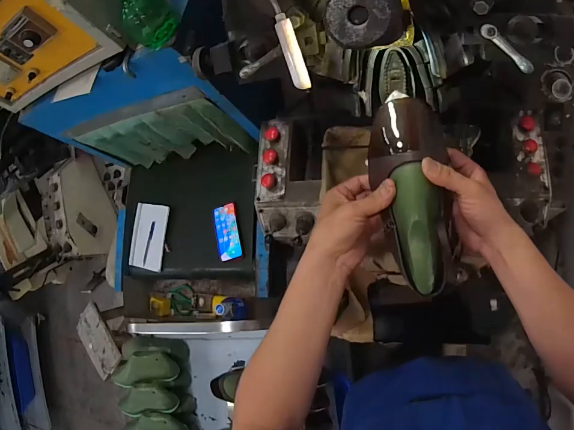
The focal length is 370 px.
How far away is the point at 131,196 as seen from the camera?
1.240m

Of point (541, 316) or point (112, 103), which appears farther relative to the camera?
point (112, 103)

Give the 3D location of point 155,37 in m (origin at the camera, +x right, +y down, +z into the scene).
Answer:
(-0.264, -0.324, 0.602)

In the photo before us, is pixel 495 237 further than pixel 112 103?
No

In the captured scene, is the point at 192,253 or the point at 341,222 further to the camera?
the point at 192,253

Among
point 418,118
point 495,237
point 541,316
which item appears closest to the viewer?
point 541,316

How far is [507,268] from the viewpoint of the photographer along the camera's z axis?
1.293 ft

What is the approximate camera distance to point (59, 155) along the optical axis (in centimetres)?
146.3

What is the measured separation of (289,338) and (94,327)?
155.1cm

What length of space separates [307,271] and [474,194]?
0.735 feet

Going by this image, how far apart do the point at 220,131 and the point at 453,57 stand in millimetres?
608

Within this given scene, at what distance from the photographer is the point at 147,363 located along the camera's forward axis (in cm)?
87.1

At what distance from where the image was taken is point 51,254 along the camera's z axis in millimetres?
1337

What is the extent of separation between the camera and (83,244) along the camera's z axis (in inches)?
53.00

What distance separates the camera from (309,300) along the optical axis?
442 mm

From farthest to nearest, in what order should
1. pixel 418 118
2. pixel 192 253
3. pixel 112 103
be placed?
pixel 192 253 → pixel 112 103 → pixel 418 118

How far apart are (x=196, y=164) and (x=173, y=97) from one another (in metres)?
0.367

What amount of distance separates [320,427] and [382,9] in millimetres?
1187

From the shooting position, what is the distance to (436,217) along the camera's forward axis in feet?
1.398

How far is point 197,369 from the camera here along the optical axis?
0.947 m

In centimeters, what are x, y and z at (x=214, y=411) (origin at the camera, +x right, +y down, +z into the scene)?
(-22.8, 51.6, 89.6)

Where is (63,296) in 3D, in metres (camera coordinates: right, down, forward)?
(-1.627, 0.499, 2.228)

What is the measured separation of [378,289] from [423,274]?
0.156 m
